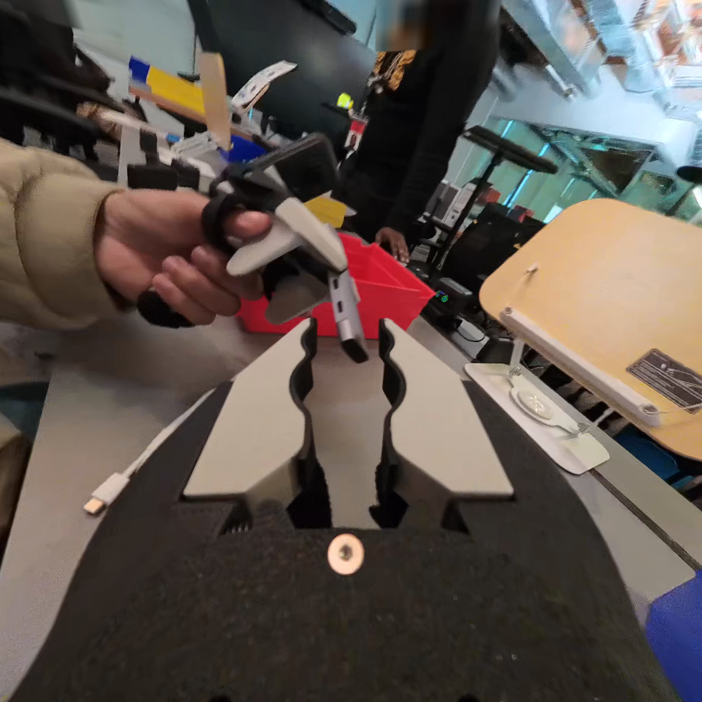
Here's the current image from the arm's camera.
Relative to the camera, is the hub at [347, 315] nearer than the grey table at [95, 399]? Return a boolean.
true
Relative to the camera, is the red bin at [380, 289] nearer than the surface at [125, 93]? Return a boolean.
true
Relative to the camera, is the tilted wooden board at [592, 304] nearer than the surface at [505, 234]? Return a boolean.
true
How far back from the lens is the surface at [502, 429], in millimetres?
Maybe 77 millimetres.
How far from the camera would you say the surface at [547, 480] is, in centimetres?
About 6.5 centimetres from the camera.
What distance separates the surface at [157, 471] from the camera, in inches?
The camera is 2.6 inches from the surface at [157, 471].
